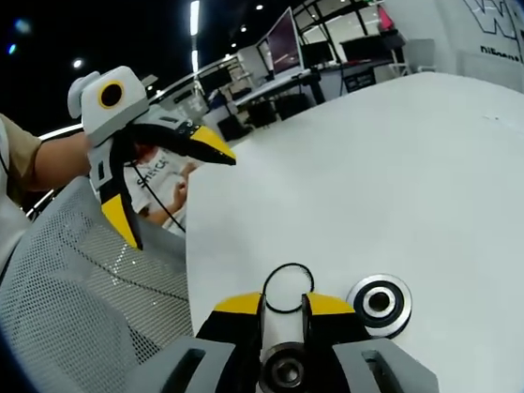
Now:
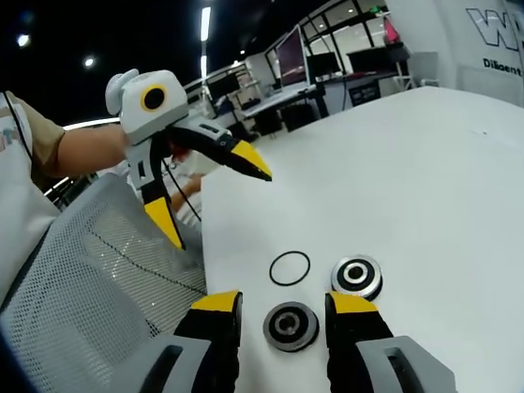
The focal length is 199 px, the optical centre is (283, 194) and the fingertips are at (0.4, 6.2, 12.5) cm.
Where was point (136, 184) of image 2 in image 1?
[95, 185]
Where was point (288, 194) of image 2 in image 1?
[279, 187]
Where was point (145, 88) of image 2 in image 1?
[102, 85]
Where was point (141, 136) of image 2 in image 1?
[101, 136]
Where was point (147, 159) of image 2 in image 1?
[107, 159]
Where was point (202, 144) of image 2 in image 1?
[165, 135]
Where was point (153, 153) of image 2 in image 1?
[114, 152]
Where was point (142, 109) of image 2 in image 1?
[100, 107]
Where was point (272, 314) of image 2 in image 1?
[267, 358]
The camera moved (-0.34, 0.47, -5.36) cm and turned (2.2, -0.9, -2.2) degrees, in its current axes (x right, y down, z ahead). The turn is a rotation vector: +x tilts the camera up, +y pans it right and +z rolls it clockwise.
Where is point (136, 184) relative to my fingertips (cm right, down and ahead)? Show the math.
In image 1: (95, 185)
Lens distortion: too large to triangulate
Depth by eye: about 14.9 cm
Right of the camera: about -13.9 cm
Down from the camera: about -1.0 cm
From the fingertips = (right, down, depth) - fingertips = (-13.9, -1.0, 14.9) - (0.4, 6.2, 12.5) = (-14.3, -7.2, 2.4) cm
If I closed now, would that point be between the fingertips? no
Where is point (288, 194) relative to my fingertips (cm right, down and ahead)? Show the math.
In image 1: (279, 187)
Lens distortion: small
With the camera's turn undone = (279, 187) rotated by (-2.2, 0.9, 2.2) degrees = (282, 195)
Disparity in x = 282 - 288 = -6 px, too small to triangulate
Depth by eye: about 31.2 cm
Right of the camera = (x - centre x) * depth / focal length = (288 - 283) * 31.2 / 199 = 0.8 cm
Down from the camera = (y - centre y) * depth / focal length = (194 - 194) * 31.2 / 199 = 0.0 cm
From the fingertips = (right, down, depth) - fingertips = (0.8, 0.0, 31.2) - (0.4, 6.2, 12.5) = (0.4, -6.2, 18.7) cm
If I closed now, would that point be between the fingertips? no
